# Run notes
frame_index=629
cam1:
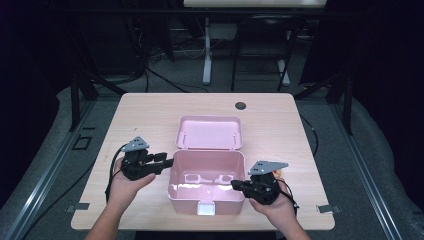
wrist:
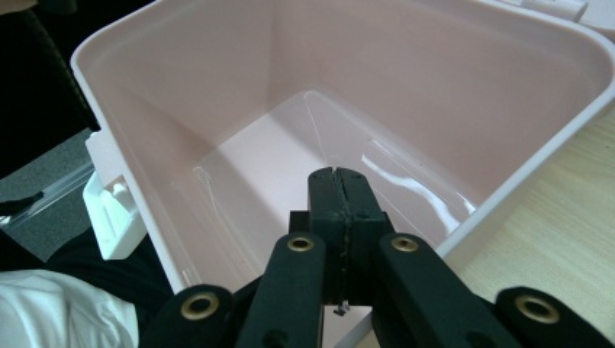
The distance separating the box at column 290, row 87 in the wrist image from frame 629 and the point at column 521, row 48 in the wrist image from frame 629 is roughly 20.0cm.
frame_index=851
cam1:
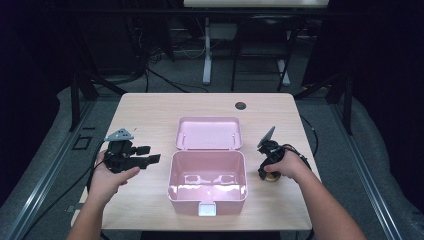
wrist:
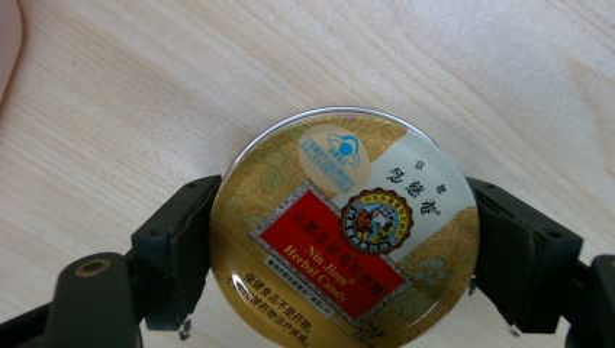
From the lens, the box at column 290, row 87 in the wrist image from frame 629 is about 29.6cm away.
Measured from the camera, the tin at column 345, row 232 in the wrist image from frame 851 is 6.8cm away.
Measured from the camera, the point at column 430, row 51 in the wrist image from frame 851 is 8.9cm away.
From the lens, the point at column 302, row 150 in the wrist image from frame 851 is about 6.5cm away.
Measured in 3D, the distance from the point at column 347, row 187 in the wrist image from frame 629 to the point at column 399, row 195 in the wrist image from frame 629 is 14.4cm.
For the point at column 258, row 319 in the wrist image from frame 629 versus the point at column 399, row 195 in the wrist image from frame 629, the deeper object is the point at column 399, row 195 in the wrist image from frame 629.
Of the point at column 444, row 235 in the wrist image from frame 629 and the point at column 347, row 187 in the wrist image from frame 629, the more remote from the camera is the point at column 444, row 235 in the wrist image from frame 629.
